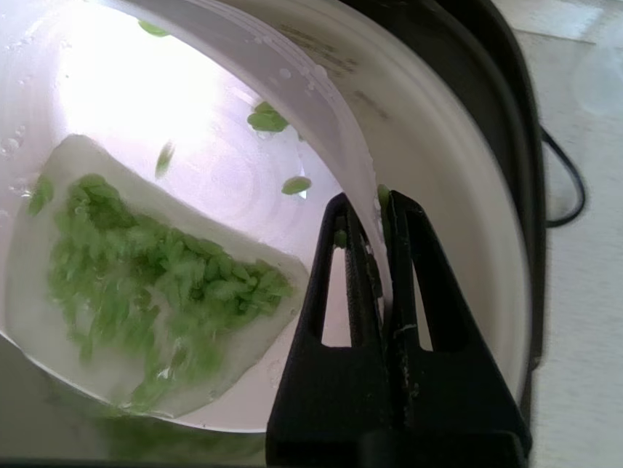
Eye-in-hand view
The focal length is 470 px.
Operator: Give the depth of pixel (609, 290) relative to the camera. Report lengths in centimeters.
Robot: about 38.0cm
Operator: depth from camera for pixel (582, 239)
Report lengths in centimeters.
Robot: about 38.4cm
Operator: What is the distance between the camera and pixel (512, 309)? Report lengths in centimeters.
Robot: about 17.0cm
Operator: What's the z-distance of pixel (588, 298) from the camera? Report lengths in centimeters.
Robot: about 37.5cm
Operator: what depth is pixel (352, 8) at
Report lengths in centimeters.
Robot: about 18.3cm
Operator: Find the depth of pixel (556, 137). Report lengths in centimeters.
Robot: about 40.0cm
